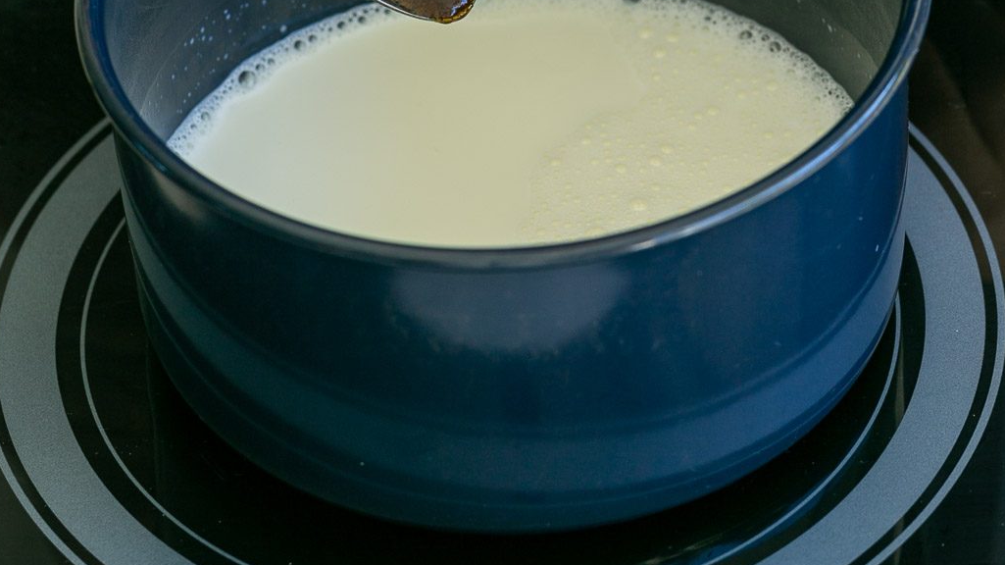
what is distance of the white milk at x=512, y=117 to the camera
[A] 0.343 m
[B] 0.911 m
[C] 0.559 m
[C] 0.559 m
